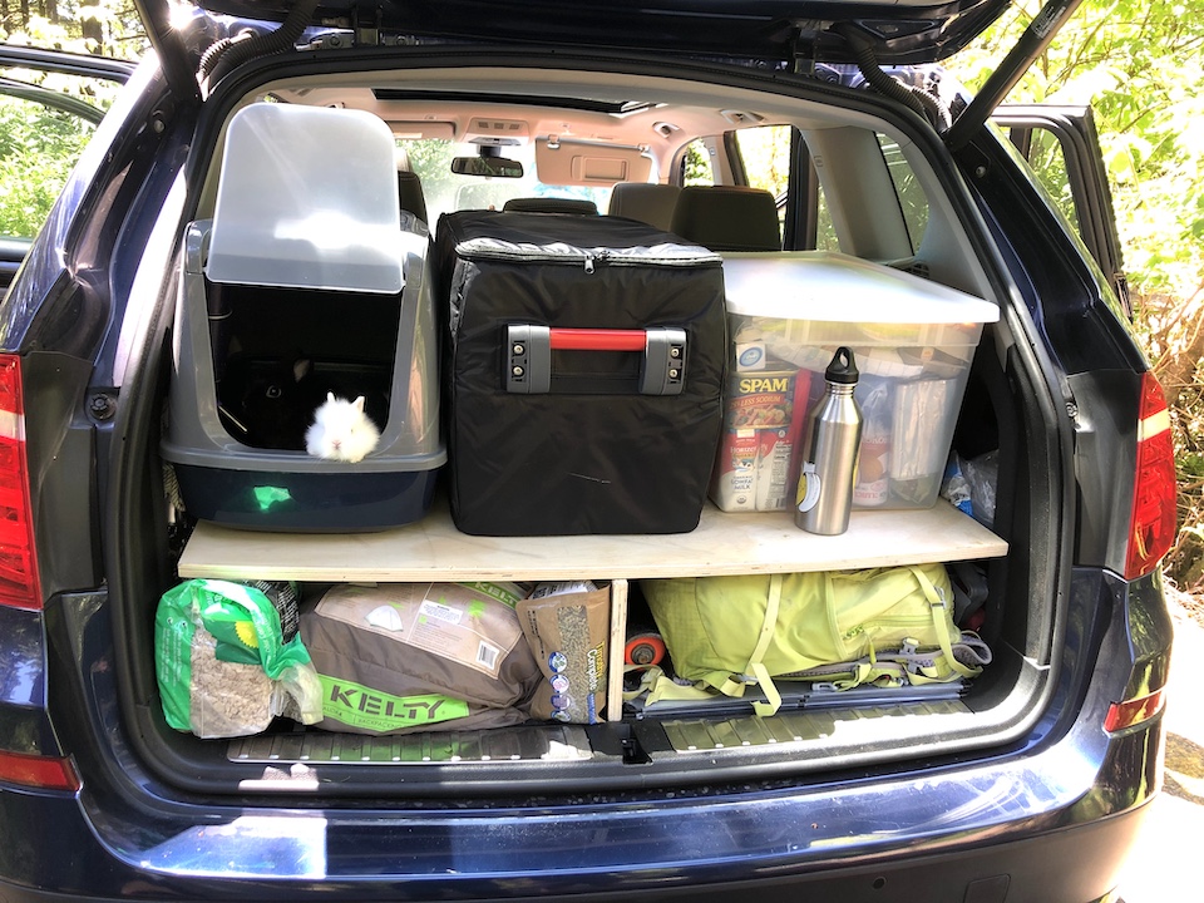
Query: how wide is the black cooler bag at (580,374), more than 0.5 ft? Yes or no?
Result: Yes
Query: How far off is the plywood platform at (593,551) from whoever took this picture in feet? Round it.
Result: About 5 ft
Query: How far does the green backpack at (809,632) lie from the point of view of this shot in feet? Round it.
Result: About 5 ft
